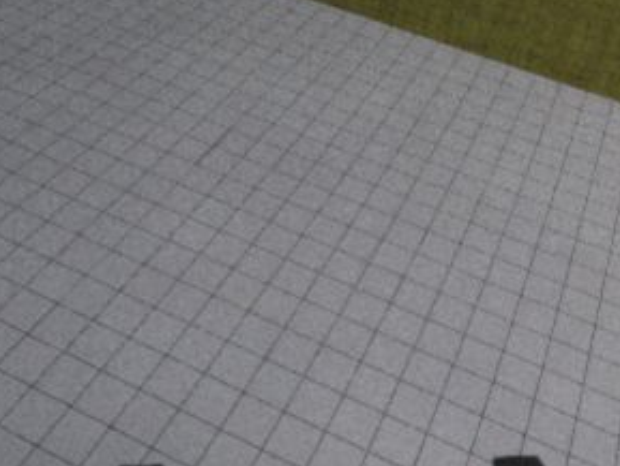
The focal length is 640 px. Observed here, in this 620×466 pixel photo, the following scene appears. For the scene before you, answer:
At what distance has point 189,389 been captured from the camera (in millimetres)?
186

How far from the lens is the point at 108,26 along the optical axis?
0.319 meters

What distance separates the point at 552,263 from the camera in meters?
0.236

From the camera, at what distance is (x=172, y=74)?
29.7 centimetres

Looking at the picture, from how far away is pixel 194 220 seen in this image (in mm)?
234

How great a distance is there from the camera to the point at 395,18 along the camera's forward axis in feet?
1.844

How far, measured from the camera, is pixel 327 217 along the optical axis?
24.1 cm

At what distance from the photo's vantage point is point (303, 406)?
0.185 m

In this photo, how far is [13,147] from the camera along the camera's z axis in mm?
252

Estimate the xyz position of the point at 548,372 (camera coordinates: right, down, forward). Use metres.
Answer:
(0.076, 0.045, 0.201)
